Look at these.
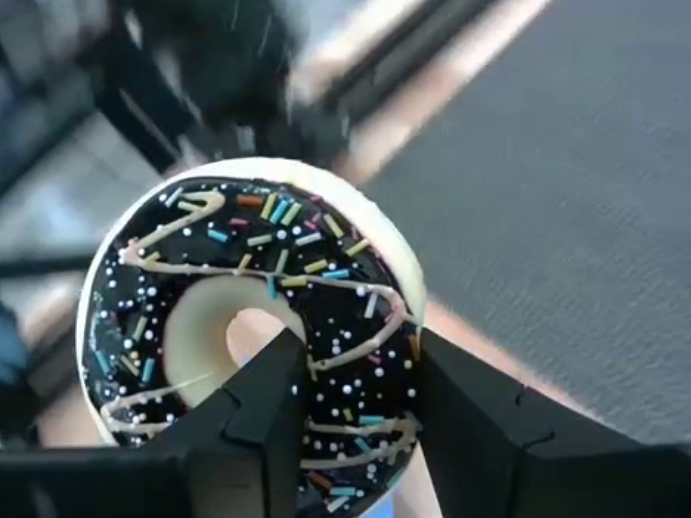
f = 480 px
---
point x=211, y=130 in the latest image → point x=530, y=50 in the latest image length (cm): 31
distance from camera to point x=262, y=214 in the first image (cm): 9
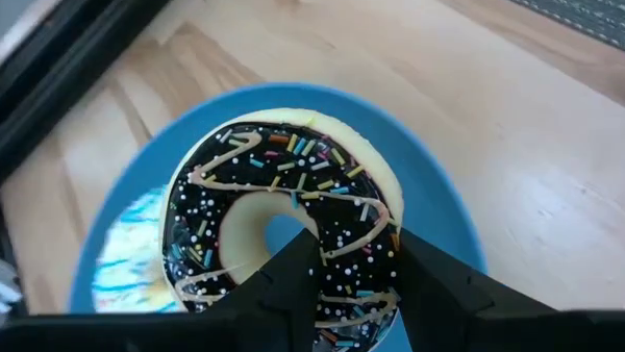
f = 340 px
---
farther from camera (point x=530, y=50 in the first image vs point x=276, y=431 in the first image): point x=530, y=50 in the first image
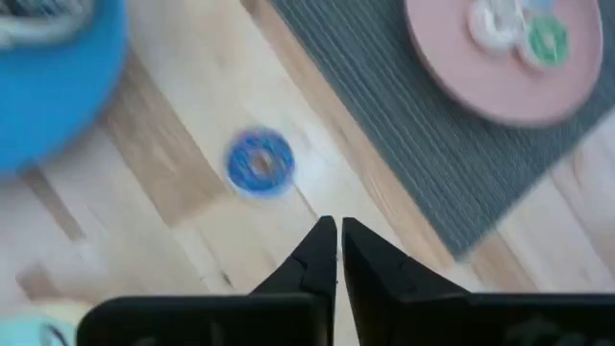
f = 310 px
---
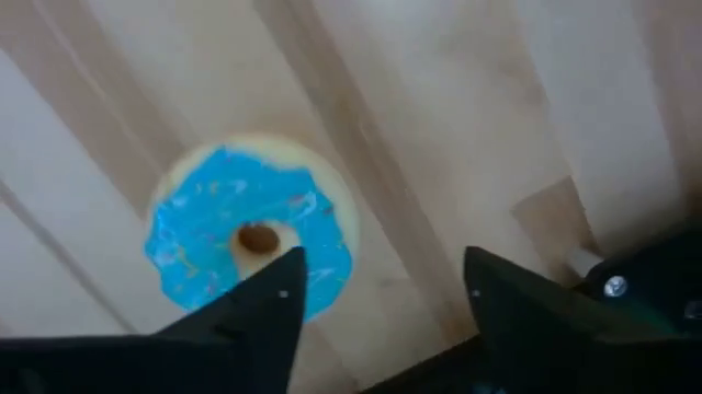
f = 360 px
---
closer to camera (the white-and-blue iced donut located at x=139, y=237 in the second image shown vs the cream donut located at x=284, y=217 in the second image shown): cream donut
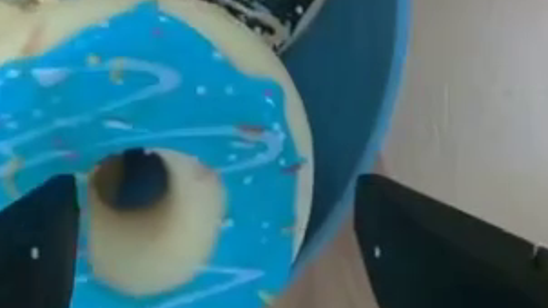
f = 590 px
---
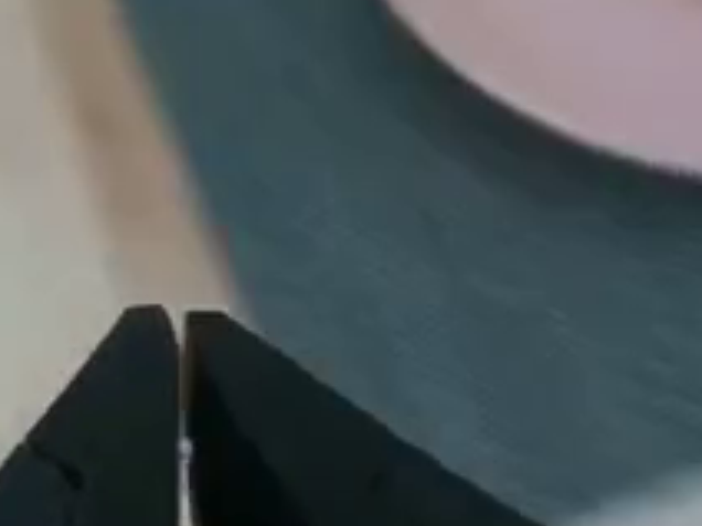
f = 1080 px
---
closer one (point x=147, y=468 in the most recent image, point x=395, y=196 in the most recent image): point x=147, y=468 in the most recent image
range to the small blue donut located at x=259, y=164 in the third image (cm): 22
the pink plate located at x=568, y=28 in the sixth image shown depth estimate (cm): 30
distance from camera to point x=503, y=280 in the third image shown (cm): 26
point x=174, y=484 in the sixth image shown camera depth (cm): 7
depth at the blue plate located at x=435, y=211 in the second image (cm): 12
